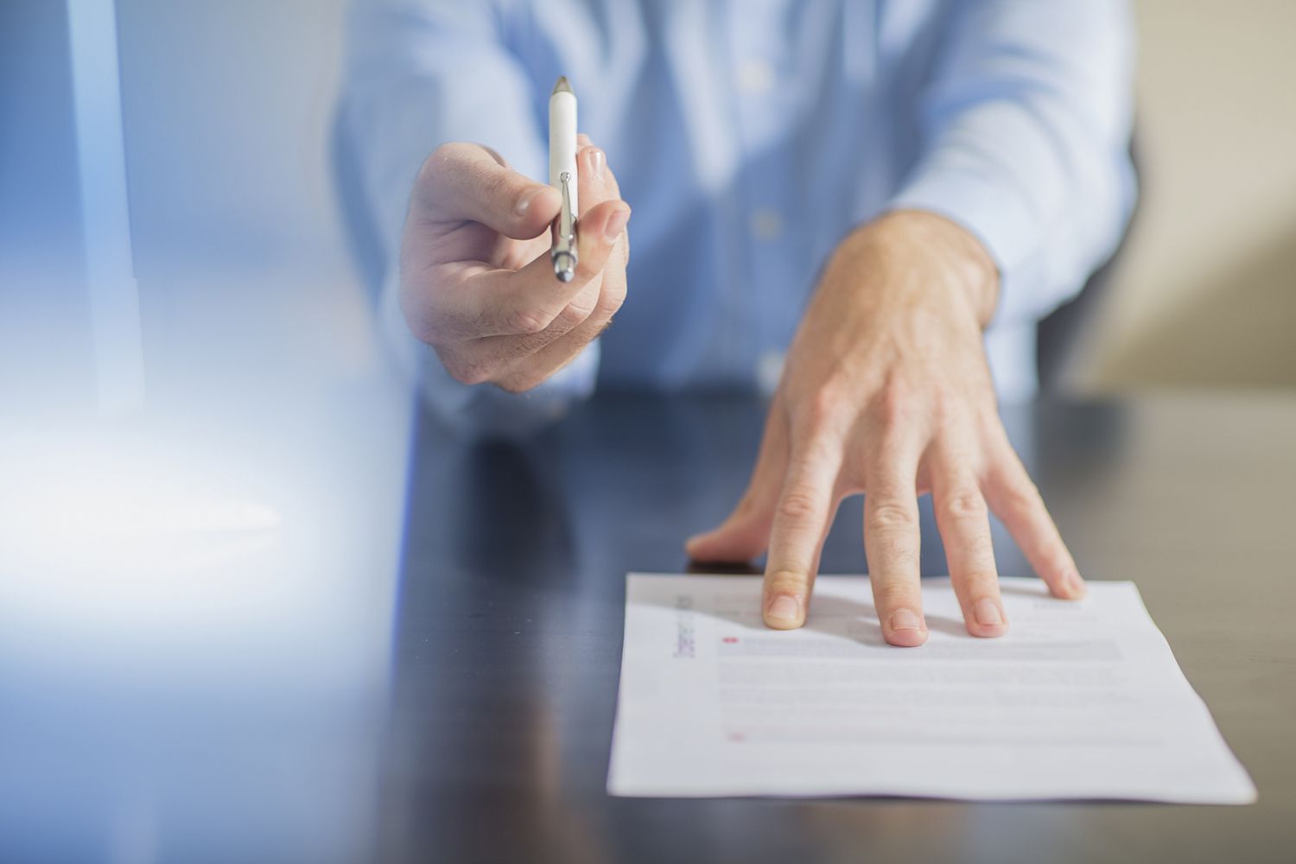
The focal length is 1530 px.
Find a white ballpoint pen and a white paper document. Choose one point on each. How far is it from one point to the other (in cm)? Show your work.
White ballpoint pen: pixel (562, 178), depth ≈ 56.4 cm
White paper document: pixel (909, 698), depth ≈ 57.3 cm
Offset in the image plane ≈ 23.3 cm
Depth offset = 57.3 − 56.4 = 0.9 cm
Distance = √(offset in the image plane² + depth offset²) = √(23.3² + 0.9²) = 23.3 cm
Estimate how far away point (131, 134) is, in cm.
65.4
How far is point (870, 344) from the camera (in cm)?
74.2
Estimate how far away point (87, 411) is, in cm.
67.6
